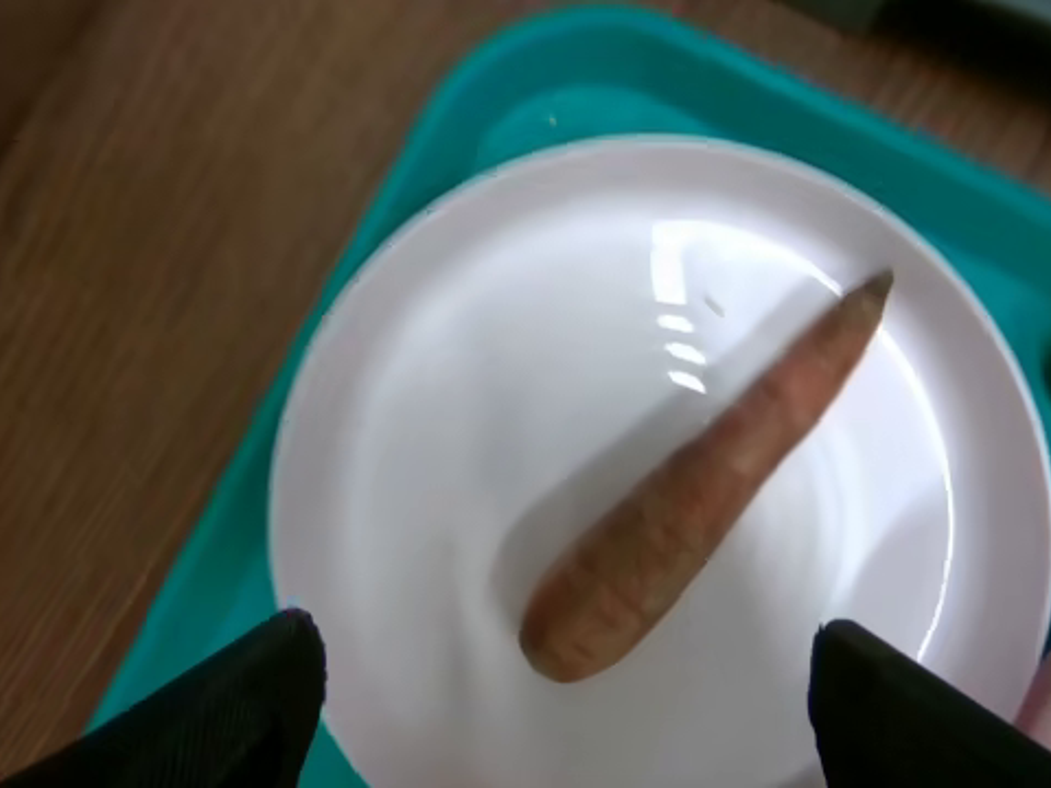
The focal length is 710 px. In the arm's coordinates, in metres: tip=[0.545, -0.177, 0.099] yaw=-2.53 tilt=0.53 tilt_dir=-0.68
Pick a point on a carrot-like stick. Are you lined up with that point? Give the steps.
Carrot-like stick: at (627, 568)
Where the gripper would land: (610, 560)
Offset right in the image ≈ 0.004 m
Offset up in the image ≈ -0.001 m
Image right, in the arm's axes = (cos(yaw), sin(yaw)) = (cos(-2.53), sin(-2.53)) = (-0.819, -0.574)
Image up, in the arm's axes = (-sin(yaw), cos(yaw)) = (0.574, -0.819)
Move = offset right × image right + offset up × image up = 0.004 × (-0.819, -0.574) + (-0.001) × (0.574, -0.819) = (-0.004, -0.001) m
Goal = tip + move = (0.545, -0.177) + (-0.004, -0.001) = (0.541, -0.178) m
Distance to move = √((-0.004)² + (-0.001)²) = 0.004 m
Lined up (within 0.02 m)? 0.004 < 0.02, so yes
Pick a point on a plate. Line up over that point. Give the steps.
Plate: at (570, 309)
Where the gripper would land: (610, 560)
Offset right in the image ≈ -0.014 m
Offset up in the image ≈ 0.061 m
Image right, in the arm's axes = (cos(yaw), sin(yaw)) = (cos(-2.53), sin(-2.53)) = (-0.819, -0.574)
Image up, in the arm's axes = (-sin(yaw), cos(yaw)) = (0.574, -0.819)
Move = offset right × image right + offset up × image up = -0.014 × (-0.819, -0.574) + 0.061 × (0.574, -0.819) = (0.046, -0.042) m
Goal = tip + move = (0.545, -0.177) + (0.046, -0.042) = (0.591, -0.219) m
Distance to move = √(0.046² + (-0.042)²) = 0.062 m
Lined up before moving (within 0.02 m)? 0.062 ≥ 0.02, so no
